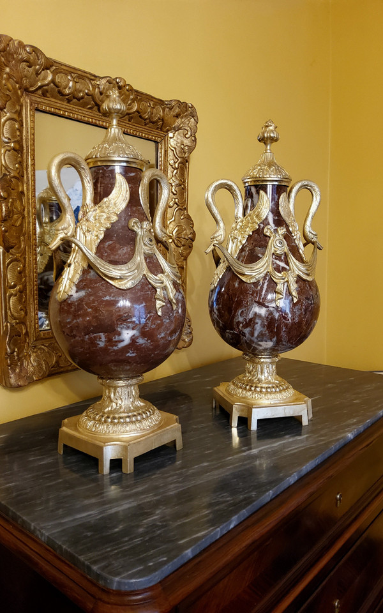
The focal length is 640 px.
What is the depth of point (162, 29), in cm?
133.6
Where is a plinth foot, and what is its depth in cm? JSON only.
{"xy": [119, 442], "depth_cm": 91.3}
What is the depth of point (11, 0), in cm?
104.4
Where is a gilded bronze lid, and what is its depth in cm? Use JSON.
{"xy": [115, 138], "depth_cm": 94.7}
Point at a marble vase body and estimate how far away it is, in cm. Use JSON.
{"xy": [114, 310], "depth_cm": 89.1}
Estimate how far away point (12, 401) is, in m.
1.122
